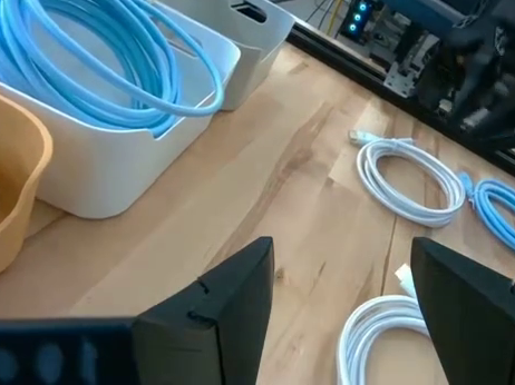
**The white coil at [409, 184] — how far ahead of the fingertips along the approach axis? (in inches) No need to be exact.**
Looks like 13 in.

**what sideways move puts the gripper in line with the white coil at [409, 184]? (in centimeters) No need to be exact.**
Maybe 11 cm right.

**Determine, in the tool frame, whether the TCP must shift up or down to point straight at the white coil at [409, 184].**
Go down.

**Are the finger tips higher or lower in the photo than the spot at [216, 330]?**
The finger tips are higher in the photo.

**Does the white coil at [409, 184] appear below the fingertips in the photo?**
No.

